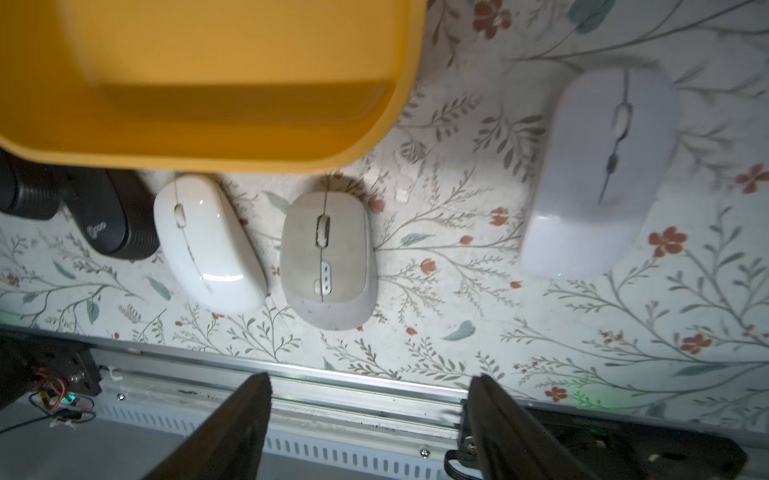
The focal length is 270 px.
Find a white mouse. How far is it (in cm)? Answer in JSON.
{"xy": [598, 175], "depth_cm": 14.1}
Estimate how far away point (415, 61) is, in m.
0.100
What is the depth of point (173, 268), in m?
0.204
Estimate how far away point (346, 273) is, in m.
0.176
